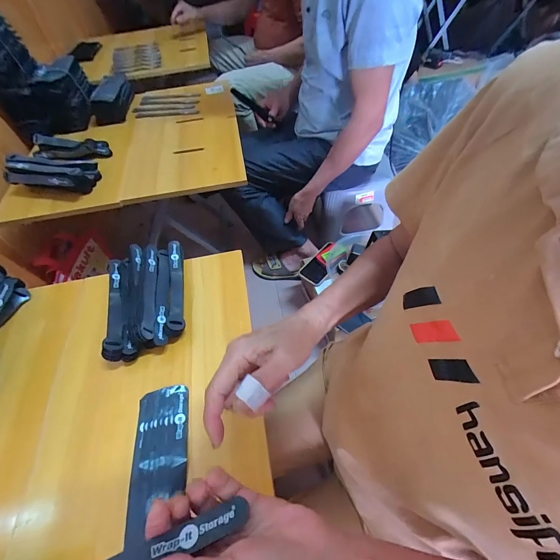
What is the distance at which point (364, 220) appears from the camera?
1355 millimetres

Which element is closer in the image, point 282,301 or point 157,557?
point 157,557

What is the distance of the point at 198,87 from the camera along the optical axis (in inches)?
37.36

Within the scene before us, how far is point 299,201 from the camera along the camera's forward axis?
33.18 inches

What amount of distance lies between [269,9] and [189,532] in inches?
52.51

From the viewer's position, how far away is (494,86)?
0.644 ft

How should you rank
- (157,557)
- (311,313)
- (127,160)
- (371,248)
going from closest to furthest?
(157,557) < (311,313) < (371,248) < (127,160)

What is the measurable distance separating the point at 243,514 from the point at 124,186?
45.82 inches

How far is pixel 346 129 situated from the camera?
72.3 cm

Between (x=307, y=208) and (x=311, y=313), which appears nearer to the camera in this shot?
(x=311, y=313)

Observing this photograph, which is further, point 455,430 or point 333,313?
point 333,313

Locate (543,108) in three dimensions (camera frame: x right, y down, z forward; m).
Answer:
(0.153, -0.099, 0.168)

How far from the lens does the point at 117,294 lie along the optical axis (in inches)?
19.62

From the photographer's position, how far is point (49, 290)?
54.1cm

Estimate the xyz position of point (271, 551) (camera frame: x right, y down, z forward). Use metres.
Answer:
(-0.005, 0.169, 0.181)

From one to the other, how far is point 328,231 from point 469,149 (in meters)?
0.838

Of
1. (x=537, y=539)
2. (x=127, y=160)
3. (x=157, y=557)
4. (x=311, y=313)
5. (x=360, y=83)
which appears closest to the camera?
(x=537, y=539)

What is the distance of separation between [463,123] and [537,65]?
0.160 ft

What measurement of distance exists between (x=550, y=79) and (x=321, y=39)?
65.5cm

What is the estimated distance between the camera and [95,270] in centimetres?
96.3

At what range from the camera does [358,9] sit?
0.572 metres

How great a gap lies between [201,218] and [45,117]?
0.563 m

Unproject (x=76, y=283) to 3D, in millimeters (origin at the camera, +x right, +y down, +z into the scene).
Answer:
(-384, 7, 550)
